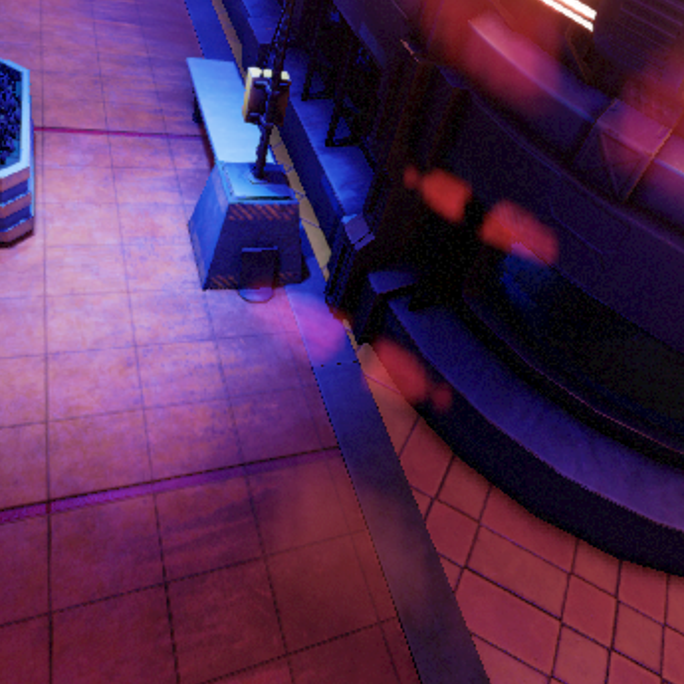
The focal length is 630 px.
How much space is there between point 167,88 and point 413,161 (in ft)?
17.5

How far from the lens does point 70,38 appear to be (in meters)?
9.59

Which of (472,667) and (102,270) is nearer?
(472,667)

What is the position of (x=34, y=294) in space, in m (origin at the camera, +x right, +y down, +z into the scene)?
(-2.81, -0.49, 6.32)

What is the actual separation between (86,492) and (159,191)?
3855mm

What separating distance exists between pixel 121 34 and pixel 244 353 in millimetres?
6660

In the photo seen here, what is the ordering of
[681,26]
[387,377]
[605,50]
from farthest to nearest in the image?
[387,377] → [605,50] → [681,26]

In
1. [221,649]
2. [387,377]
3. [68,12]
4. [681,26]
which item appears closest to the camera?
[681,26]

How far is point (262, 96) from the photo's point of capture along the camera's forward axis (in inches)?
234

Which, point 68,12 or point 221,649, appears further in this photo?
point 68,12

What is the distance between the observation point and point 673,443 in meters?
5.41

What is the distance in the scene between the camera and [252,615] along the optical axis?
4.86m

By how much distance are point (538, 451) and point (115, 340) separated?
12.9ft

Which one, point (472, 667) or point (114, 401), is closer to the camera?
point (472, 667)

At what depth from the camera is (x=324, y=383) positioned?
6318 millimetres

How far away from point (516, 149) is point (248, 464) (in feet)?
11.1

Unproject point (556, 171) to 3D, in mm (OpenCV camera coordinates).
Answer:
(1489, -1187, 4141)

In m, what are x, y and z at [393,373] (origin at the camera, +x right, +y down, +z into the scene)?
(0.56, 0.29, 6.51)

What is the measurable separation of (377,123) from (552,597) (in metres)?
4.31

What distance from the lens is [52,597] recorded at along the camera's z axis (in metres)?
4.70

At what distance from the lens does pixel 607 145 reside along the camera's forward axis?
3878 millimetres

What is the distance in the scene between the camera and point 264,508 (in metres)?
5.39

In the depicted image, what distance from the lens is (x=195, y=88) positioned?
8098 millimetres
